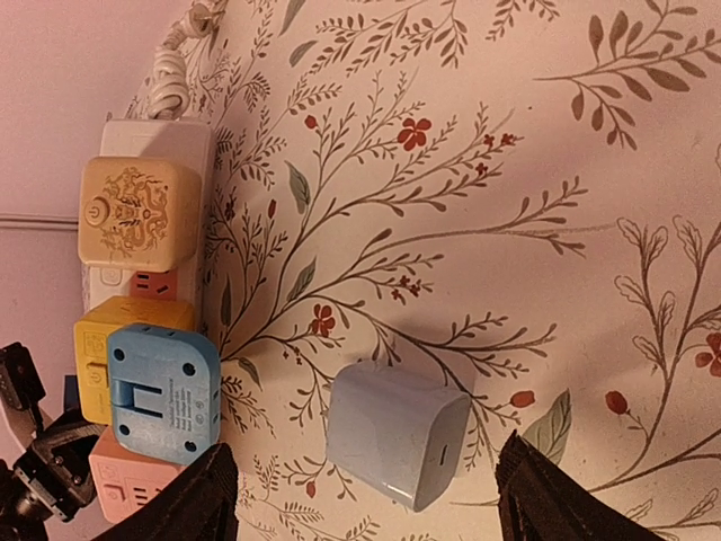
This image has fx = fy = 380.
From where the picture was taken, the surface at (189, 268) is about 0.23 m away.
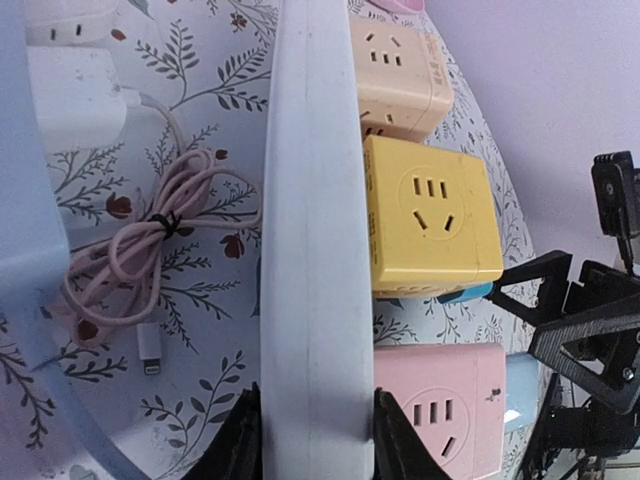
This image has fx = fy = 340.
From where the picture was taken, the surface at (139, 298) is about 0.12 m away.
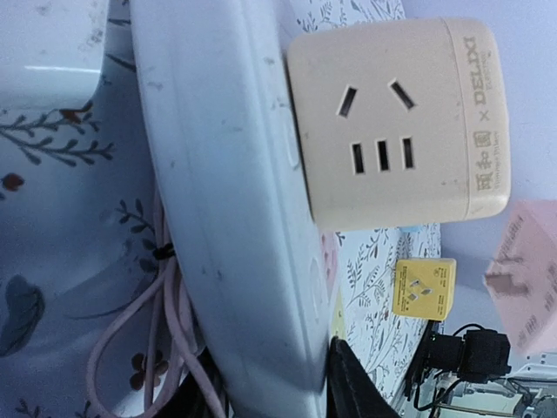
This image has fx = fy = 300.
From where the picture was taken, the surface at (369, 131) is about 0.06 m away.
